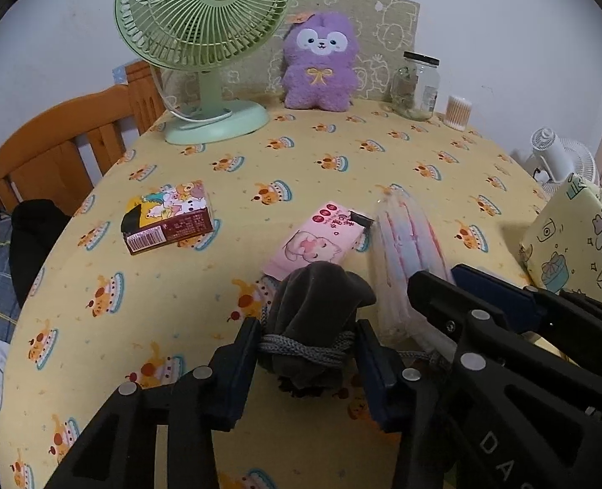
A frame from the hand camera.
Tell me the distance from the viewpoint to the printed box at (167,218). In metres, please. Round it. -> 0.17 m
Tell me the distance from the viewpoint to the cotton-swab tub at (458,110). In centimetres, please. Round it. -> 43 cm
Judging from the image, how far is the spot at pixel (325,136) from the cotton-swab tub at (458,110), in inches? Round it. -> 13 in
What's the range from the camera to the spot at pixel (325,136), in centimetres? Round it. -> 34 cm
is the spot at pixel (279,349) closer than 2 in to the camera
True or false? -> False
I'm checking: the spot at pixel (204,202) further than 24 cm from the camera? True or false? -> False
